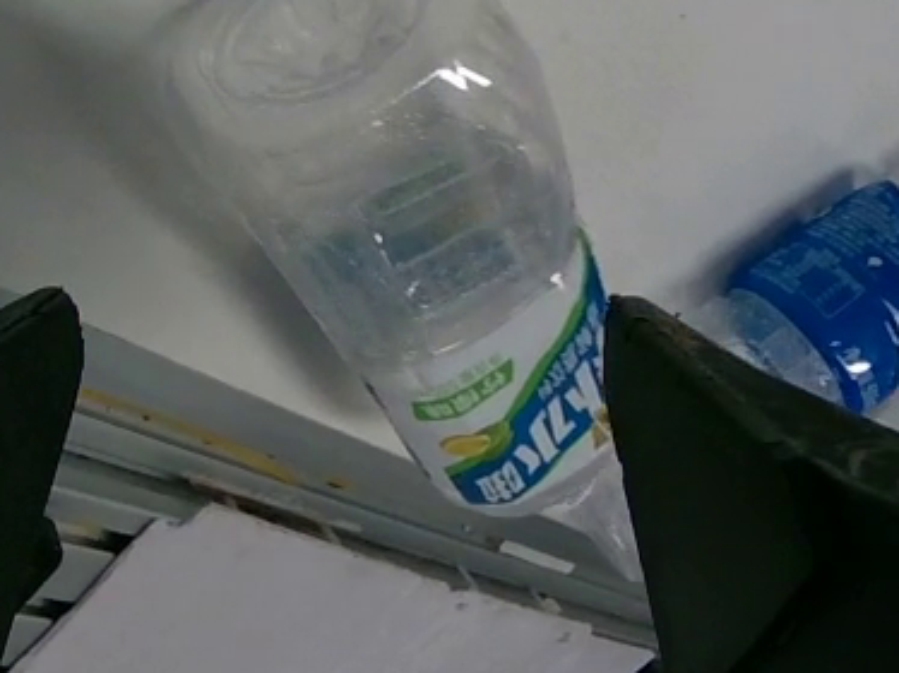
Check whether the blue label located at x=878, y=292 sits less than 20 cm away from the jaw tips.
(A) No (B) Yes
A
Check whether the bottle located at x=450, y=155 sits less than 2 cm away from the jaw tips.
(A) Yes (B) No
B
